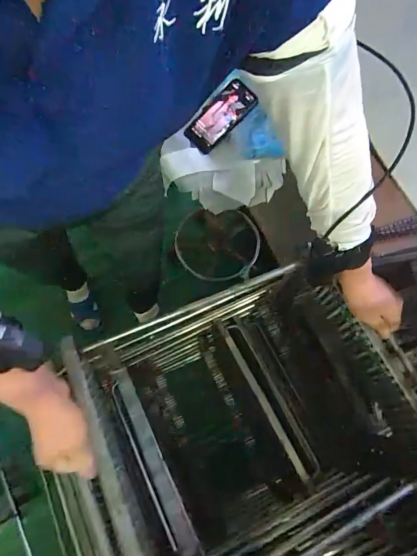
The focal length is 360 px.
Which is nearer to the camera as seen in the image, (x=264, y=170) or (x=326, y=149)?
(x=326, y=149)

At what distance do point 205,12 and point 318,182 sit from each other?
0.239 meters

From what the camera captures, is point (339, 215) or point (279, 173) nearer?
point (339, 215)

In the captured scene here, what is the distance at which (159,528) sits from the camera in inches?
25.18

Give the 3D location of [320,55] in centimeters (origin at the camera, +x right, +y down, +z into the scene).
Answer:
(8.9, -17.7, 28.4)

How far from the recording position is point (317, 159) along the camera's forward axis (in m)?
0.396

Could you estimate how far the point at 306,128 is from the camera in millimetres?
360

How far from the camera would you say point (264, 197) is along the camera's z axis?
2.717ft

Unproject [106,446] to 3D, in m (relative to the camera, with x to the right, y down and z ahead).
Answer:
(-0.133, 0.220, 0.466)

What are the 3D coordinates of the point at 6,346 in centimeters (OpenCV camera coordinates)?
(-19.1, 6.5, 33.8)

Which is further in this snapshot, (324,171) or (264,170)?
(264,170)

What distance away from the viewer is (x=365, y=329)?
579 millimetres

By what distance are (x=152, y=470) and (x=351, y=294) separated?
48.8 centimetres

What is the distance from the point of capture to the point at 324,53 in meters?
0.284

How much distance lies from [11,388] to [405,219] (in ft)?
4.214

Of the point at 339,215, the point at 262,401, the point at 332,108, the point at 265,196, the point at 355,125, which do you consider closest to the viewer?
the point at 332,108

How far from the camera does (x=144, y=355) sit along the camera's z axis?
0.773 metres

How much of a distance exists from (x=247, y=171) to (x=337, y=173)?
0.377 m

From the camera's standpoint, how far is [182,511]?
2.111 feet

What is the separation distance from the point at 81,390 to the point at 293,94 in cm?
43.8

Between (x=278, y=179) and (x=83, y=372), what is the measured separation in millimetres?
571

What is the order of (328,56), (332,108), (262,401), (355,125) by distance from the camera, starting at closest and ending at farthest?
(328,56) < (332,108) < (355,125) < (262,401)

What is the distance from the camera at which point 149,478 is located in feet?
2.197
